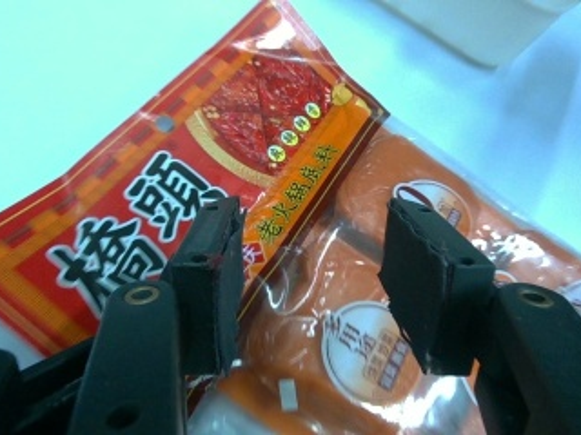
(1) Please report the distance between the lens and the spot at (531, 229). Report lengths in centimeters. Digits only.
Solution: 17.4
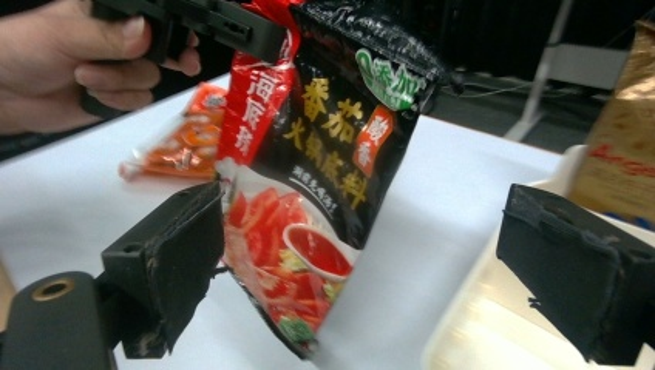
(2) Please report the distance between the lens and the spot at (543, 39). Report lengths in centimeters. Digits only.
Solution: 179.2
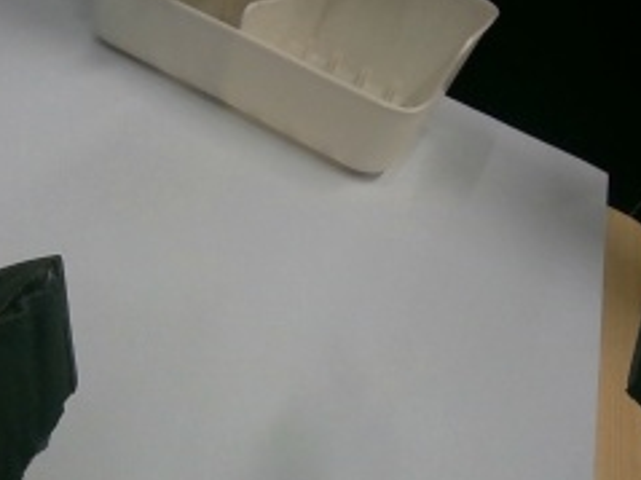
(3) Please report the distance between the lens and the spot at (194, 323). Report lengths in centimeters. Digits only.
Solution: 22.5
